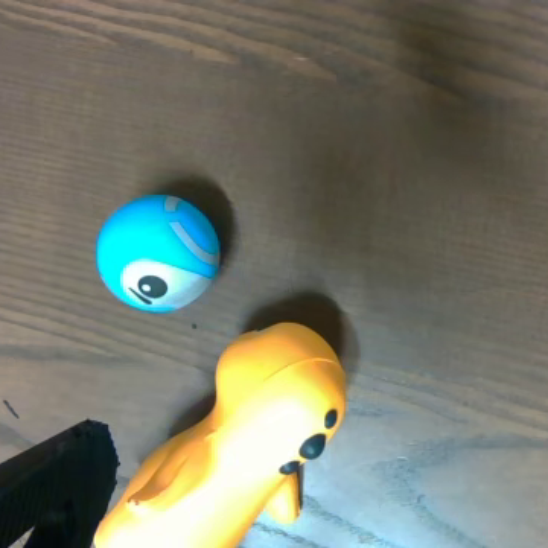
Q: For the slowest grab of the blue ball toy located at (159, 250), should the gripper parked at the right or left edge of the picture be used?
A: Right
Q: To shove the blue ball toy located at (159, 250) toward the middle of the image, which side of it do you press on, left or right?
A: Left
